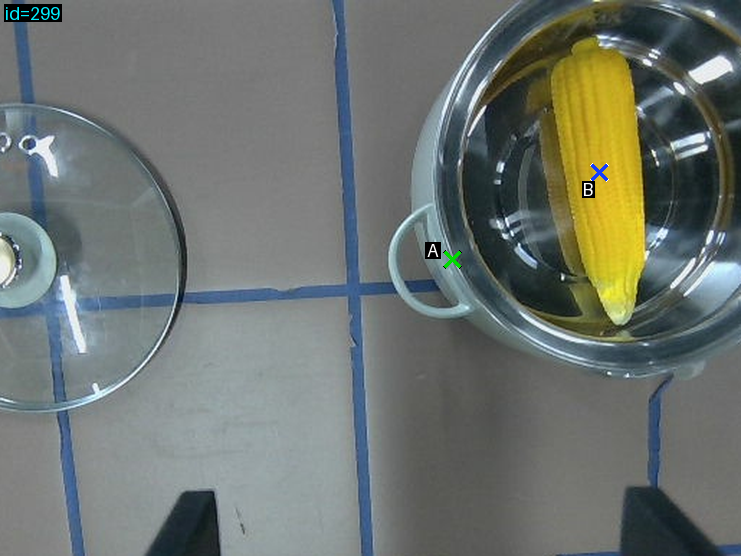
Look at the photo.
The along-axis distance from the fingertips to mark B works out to 30cm.
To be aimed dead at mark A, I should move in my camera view up.
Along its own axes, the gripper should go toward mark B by 13cm to the right and 9cm up.
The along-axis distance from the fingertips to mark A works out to 25cm.
